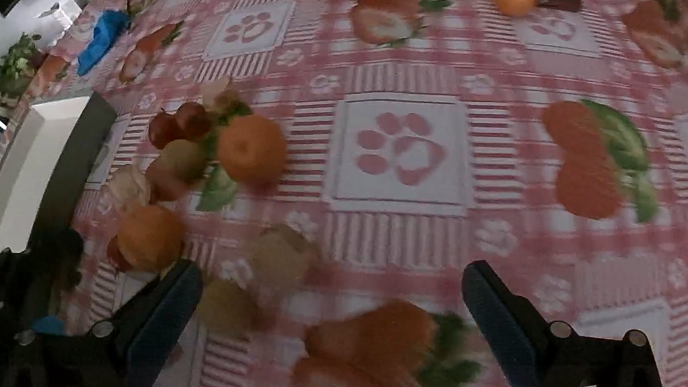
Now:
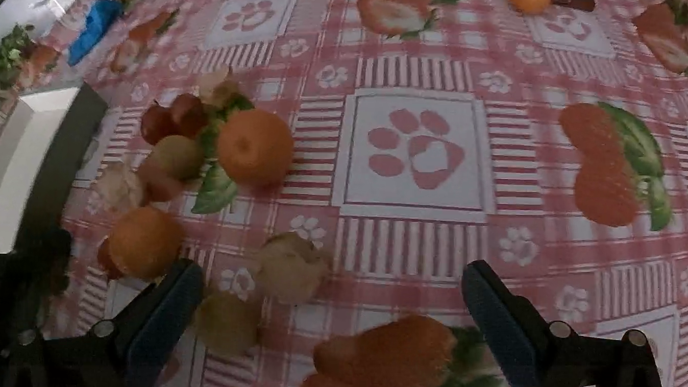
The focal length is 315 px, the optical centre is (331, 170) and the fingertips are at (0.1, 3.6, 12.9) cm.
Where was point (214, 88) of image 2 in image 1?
[216, 97]
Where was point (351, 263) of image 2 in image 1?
[339, 253]
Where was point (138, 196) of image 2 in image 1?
[146, 196]
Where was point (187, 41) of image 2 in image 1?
[191, 52]
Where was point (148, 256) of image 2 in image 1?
[152, 254]
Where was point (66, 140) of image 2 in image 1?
[76, 147]
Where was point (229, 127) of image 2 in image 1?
[229, 131]
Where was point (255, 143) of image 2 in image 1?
[253, 145]
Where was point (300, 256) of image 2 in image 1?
[293, 248]
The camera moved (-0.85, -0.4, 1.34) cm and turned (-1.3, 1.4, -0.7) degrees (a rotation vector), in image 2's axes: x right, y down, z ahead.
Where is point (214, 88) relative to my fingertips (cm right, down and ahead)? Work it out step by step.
Same point in image 1: (216, 97)
Lens distortion: small
Without the rotation = (216, 97) rotated by (1.3, -1.4, 0.7) degrees = (207, 87)
Disparity in x = 207 - 214 = -7 px, too small to triangulate
Estimated depth ≈ 16.3 cm
Right of the camera ≈ -6.5 cm
Down from the camera ≈ -4.6 cm
Offset = (right, down, depth) - fingertips = (-6.5, -4.6, 16.3) - (0.1, 3.6, 12.9) = (-6.6, -8.2, 3.4) cm
If I closed now, would that point be between the fingertips? no
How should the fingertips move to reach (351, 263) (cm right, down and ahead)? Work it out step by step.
Same point in image 1: (339, 253)
Lens distortion: small
Without the rotation = (339, 253) rotated by (1.3, -1.4, 0.7) degrees = (330, 245)
Disparity in x = 330 - 351 = -21 px
Pixels from centre = 330 - 331 = -1 px
Depth = (focal length × move right - pixels from centre × move ahead) / disparity = (315 × (-0.85) - (-1) × 1.34) / (-21) = (-267.75 - (-1.34)) / (-21) = -266.41 / (-21) = 12.7 cm
Right of the camera = (x - centre x) × depth / focal length = (351 - 331) × 12.7 / 315 = 0.8 cm
Down from the camera = (y - centre y) × depth / focal length = (263 - 170) × 12.7 / 315 = 3.7 cm
Offset = (right, down, depth) - fingertips = (0.8, 3.7, 12.7) - (0.1, 3.6, 12.9) = (0.7, 0.1, -0.2) cm
If I closed now, would that point be between the fingertips? yes
